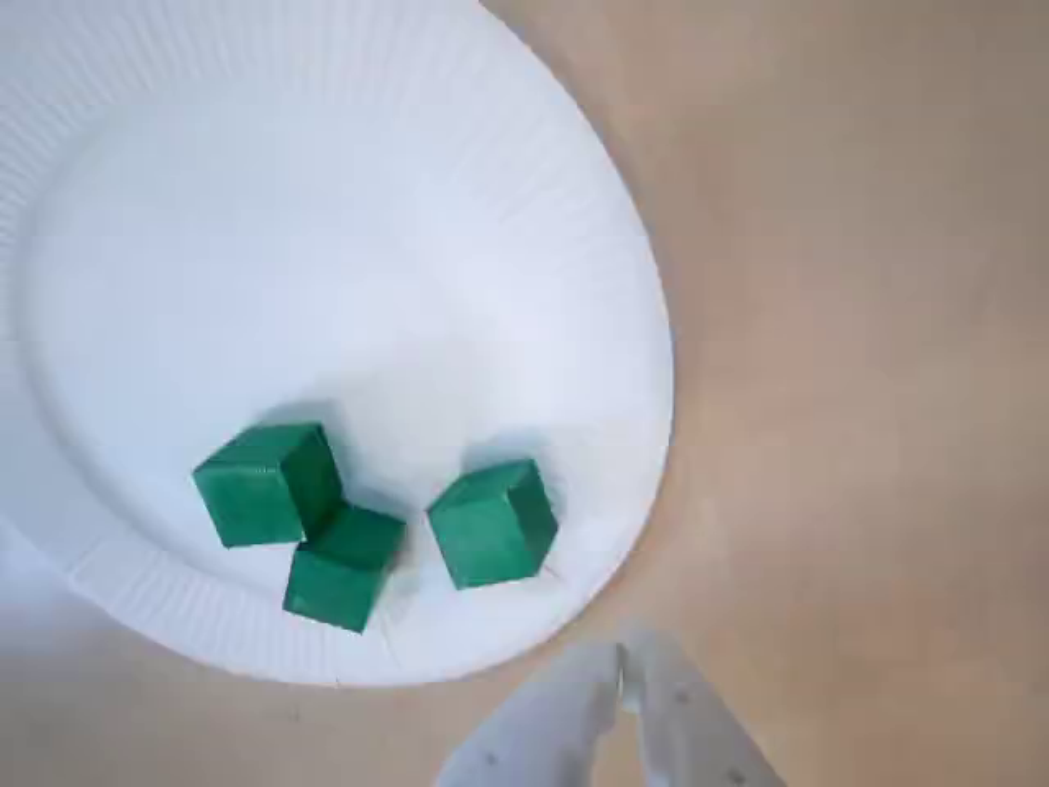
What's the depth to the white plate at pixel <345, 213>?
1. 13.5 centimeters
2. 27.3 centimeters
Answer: 1. 13.5 centimeters
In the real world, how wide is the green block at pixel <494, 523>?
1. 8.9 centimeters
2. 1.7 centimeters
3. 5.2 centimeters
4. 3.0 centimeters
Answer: 4. 3.0 centimeters
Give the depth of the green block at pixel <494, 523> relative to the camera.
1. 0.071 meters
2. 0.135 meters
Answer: 2. 0.135 meters
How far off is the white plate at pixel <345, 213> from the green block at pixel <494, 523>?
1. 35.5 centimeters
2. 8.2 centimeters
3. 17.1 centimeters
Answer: 2. 8.2 centimeters
